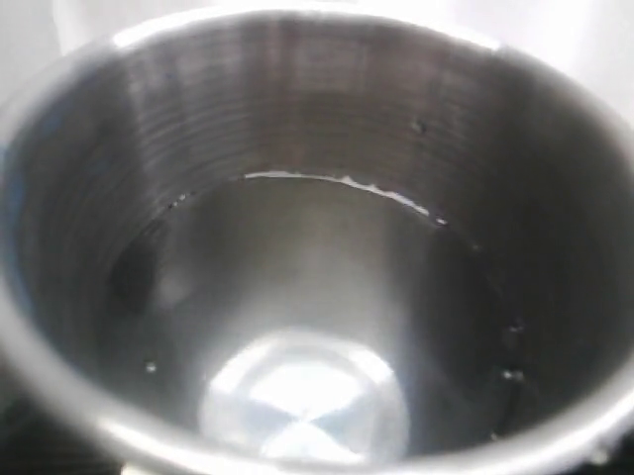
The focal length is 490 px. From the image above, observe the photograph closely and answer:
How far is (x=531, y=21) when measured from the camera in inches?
16.17

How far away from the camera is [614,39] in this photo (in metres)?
0.427

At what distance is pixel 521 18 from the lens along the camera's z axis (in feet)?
1.343

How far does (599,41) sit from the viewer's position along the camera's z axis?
16.79 inches

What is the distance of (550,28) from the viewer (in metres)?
0.415

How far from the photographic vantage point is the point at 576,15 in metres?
0.412

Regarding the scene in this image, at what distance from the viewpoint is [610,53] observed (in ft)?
1.428

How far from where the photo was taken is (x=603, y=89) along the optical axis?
45.4 cm
